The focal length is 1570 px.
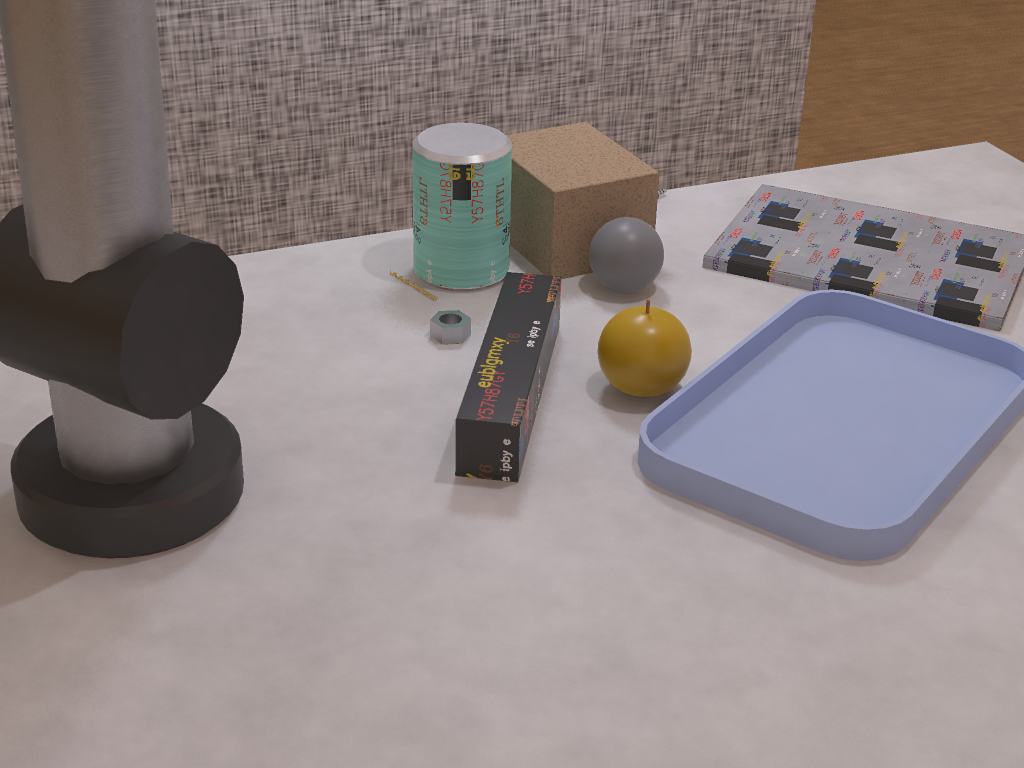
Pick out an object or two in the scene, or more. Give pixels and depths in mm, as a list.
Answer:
- ball (626, 254): 1158 mm
- box (573, 194): 1178 mm

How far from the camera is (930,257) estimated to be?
1.234m

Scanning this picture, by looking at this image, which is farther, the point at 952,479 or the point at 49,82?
the point at 952,479

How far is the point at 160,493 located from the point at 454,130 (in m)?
0.412

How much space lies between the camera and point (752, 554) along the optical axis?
0.912 metres

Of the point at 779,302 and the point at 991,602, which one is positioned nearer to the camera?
the point at 991,602

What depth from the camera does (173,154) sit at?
152.5cm

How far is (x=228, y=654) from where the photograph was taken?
82.6cm

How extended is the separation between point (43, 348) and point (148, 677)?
7.37 inches

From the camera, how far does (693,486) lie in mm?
952

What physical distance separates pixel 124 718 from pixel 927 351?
62.4cm

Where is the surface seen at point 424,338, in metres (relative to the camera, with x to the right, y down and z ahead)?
(-0.063, -0.033, 1.126)

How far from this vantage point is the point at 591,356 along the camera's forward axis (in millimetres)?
1108

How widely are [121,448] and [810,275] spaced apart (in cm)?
56.2

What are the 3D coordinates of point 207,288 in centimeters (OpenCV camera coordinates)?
(-16.8, -5.3, 86.7)

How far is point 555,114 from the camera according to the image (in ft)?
5.468

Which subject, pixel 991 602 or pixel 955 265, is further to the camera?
pixel 955 265

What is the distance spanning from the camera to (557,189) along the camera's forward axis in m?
1.172
